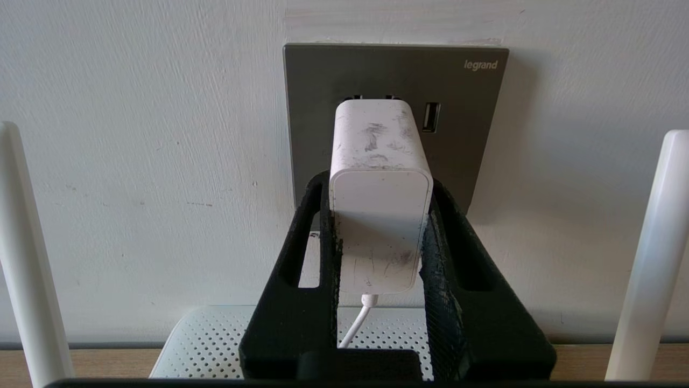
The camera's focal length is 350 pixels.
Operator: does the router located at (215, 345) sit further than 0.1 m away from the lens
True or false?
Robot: True.
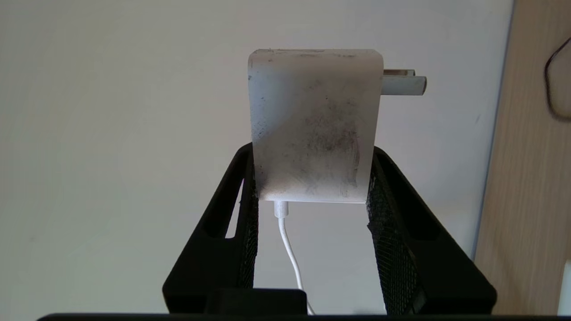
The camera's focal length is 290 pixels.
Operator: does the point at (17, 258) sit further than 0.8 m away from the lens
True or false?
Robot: False.
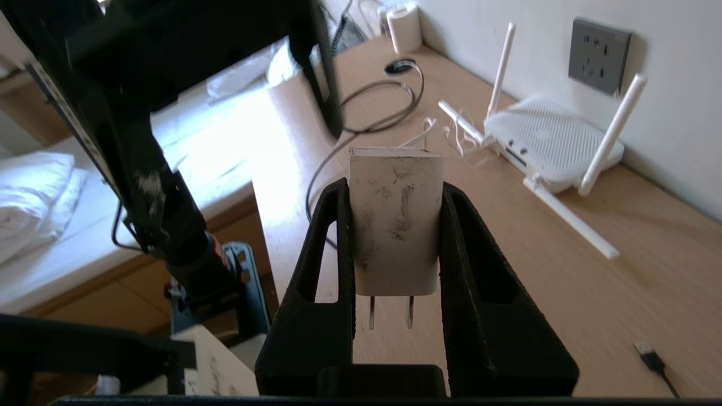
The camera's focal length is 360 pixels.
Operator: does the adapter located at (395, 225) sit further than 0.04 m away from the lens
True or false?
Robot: True.
